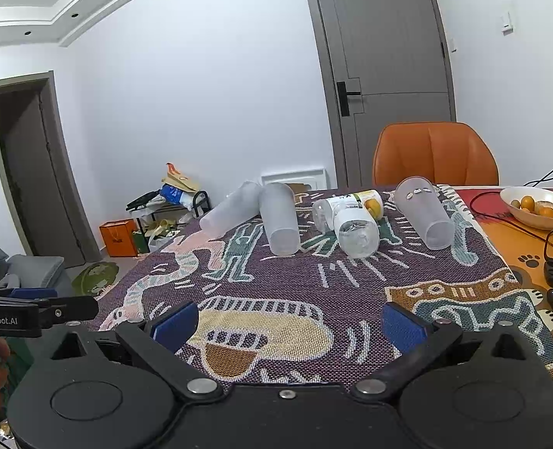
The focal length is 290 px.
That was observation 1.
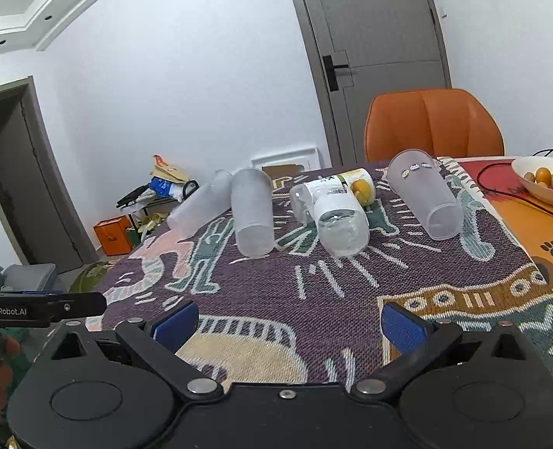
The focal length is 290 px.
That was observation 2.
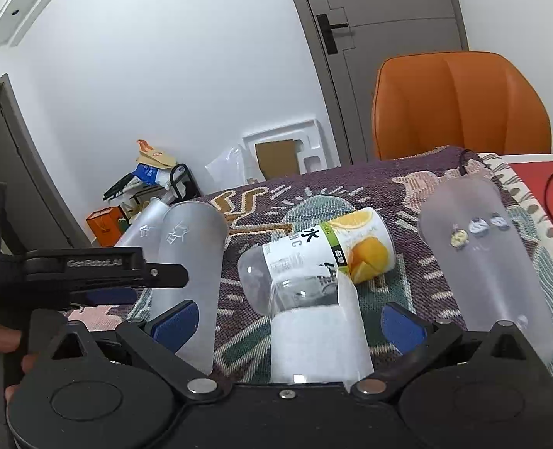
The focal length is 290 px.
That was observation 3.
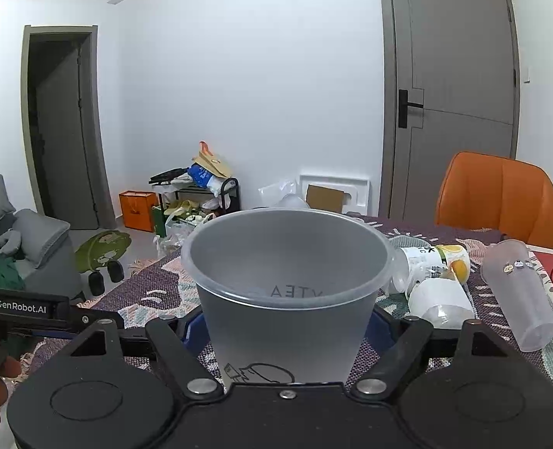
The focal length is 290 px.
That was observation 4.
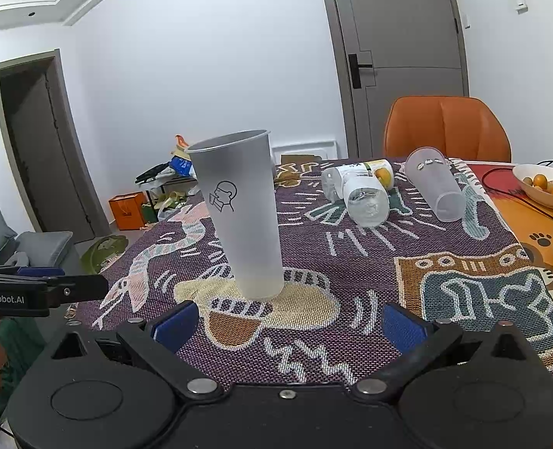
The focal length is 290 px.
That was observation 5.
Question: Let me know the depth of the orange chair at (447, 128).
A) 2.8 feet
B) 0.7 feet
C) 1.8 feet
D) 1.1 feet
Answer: A)

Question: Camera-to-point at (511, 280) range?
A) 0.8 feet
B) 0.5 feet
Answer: A)

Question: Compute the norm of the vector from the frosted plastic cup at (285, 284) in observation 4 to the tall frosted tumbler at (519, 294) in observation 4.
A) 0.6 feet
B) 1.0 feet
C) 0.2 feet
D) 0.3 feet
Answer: B)

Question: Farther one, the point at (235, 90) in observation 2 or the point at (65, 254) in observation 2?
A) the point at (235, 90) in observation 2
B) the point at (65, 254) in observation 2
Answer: B)

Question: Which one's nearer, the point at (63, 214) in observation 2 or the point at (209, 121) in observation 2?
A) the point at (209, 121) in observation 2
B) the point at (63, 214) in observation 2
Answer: A)

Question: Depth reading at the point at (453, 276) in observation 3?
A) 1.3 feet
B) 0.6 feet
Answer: B)

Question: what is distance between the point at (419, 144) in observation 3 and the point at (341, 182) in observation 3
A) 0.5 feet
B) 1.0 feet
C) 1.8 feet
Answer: B)

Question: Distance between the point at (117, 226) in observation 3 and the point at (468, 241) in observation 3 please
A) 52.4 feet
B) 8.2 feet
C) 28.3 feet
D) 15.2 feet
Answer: B)

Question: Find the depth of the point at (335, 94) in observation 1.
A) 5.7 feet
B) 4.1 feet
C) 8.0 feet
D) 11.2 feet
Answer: A)

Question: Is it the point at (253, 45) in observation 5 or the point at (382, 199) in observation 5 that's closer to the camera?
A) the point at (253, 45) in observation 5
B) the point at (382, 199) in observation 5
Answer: B)

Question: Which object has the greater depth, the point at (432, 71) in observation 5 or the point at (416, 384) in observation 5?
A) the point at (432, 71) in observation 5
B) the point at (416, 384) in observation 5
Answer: A)

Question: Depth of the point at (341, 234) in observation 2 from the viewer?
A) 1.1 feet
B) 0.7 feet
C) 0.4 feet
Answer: A)

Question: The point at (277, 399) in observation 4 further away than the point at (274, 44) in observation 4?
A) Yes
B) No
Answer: B)

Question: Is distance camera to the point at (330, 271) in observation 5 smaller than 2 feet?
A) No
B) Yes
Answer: B)

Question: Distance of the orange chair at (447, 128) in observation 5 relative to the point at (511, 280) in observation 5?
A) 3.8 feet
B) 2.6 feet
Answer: B)

